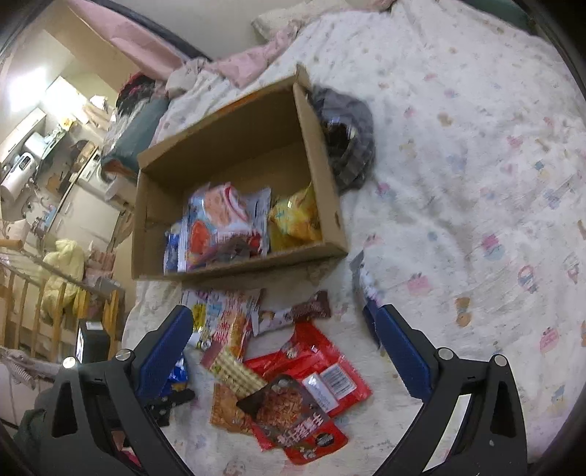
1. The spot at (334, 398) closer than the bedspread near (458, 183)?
yep
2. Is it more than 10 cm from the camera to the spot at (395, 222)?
yep
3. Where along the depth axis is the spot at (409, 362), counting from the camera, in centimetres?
6.8 cm
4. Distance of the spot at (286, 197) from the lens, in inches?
11.5 in
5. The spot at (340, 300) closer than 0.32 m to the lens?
yep
